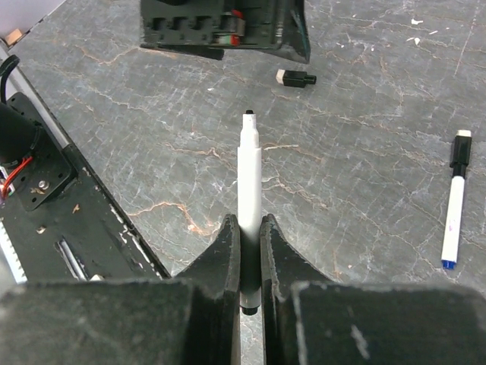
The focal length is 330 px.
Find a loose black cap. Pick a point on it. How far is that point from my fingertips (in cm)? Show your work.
Where the fingertips would meet: pixel (253, 220), depth ≈ 15.0 cm
Loose black cap: pixel (295, 77), depth ≈ 33.4 cm
Ahead = object depth − fingertip depth = 33.4 − 15.0 = 18.4 cm
Right of the fingertips ≈ 4.1 cm
Down from the fingertips ≈ -12.5 cm
Distance = √(ahead² + right² + down²) = √(18.4² + 4.1² + (-12.5)²) = 22.6 cm
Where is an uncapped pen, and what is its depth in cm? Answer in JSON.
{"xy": [248, 171], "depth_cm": 12.2}
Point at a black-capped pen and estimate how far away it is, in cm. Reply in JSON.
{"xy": [455, 205], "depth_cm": 24.8}
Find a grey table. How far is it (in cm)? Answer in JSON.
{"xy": [361, 99], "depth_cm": 31.5}
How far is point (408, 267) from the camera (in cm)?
24.8
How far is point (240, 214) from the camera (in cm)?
12.6
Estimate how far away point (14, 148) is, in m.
0.382
